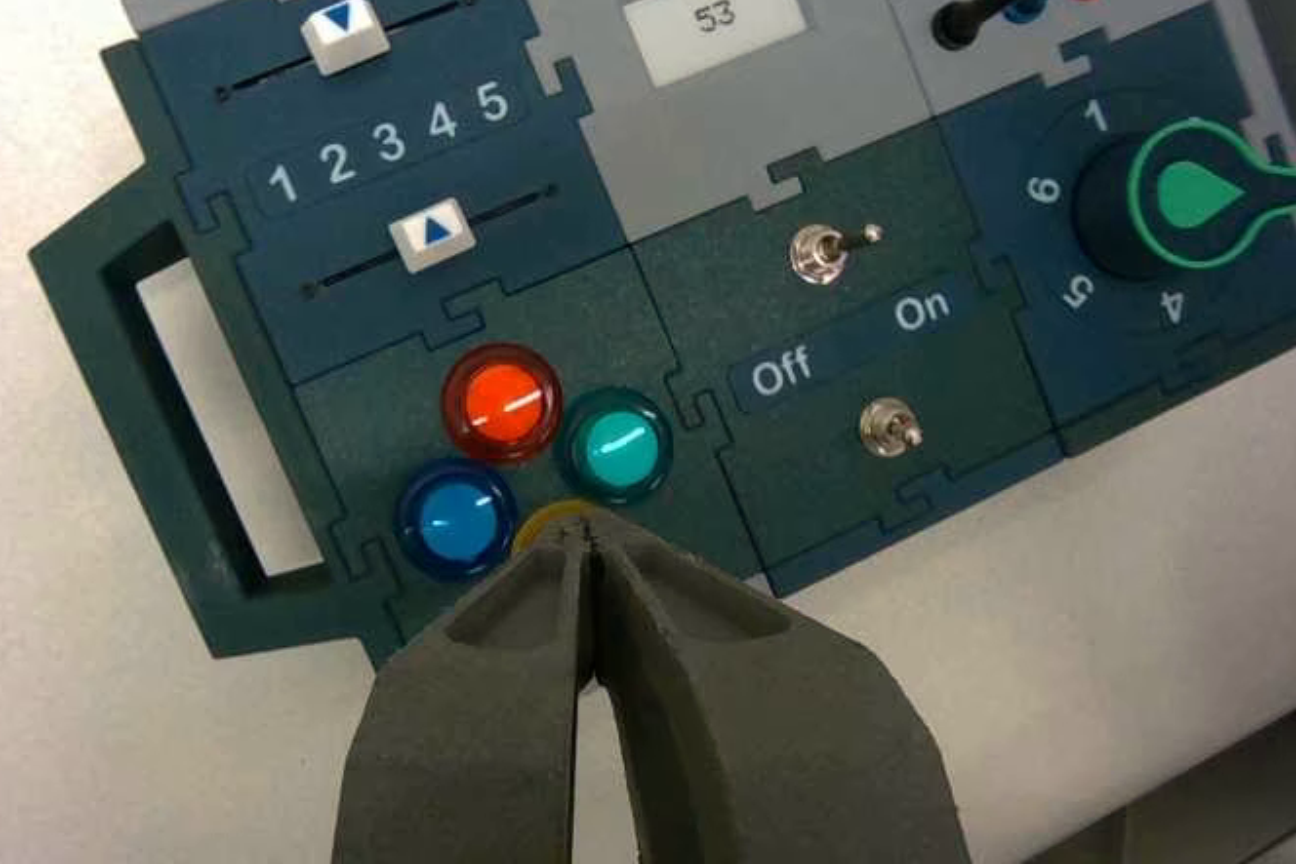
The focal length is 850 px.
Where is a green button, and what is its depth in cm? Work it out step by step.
Position in the image: (621, 439)
Edges: (605, 416), (638, 483)
Span in pixels = sqrt((638 - 605)^2 + (483 - 416)^2) = 75 px
True span ≈ 2.0 cm
Distance from the camera = focal length * true span / span in pixels = 850 * 2.0 / 75 = 22.7 cm
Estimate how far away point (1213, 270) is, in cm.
25.6
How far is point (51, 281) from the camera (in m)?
0.215
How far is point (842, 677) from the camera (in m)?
0.079
